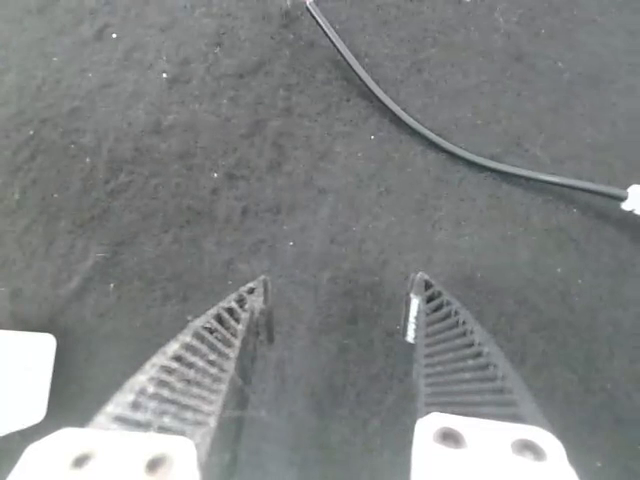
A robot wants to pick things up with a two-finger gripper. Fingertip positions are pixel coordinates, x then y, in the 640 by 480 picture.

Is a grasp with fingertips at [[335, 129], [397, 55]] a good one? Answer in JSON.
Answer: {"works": true}

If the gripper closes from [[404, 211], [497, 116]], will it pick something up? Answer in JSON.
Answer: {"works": false, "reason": "misses"}

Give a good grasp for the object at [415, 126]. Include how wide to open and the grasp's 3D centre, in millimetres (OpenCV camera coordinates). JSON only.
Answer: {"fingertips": [[339, 152], [431, 62]], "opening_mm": 48, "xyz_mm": [26, -45, 163]}

